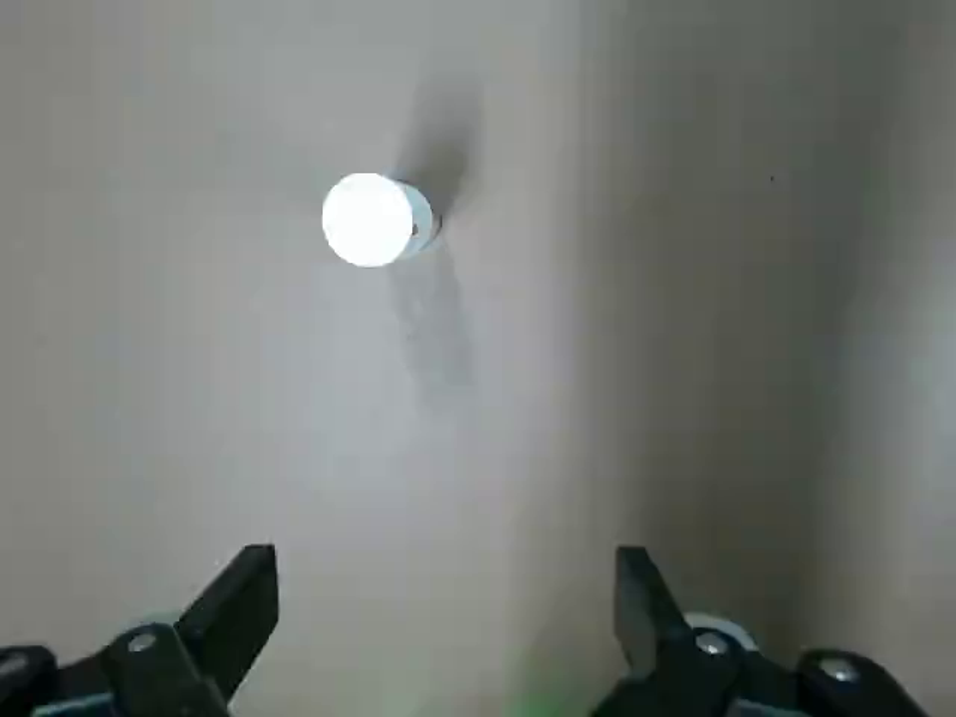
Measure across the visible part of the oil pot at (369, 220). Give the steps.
Physical size: about 5.8 cm
Opposite edges: (381, 175), (381, 266)
Size in the image = 266 - 175 = 91 px
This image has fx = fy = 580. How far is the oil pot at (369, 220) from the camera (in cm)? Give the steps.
Distance from the camera = focal length * physical size / size in the image = 580 * 5.8 / 91 = 37.0 cm
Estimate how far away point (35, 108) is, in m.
0.53
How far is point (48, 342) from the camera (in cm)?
58.4
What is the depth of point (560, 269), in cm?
55.5
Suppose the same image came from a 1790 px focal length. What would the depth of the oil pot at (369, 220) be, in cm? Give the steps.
Distance from the camera = focal length * physical size / size in the image = 1790 * 5.8 / 91 = 114.1 cm
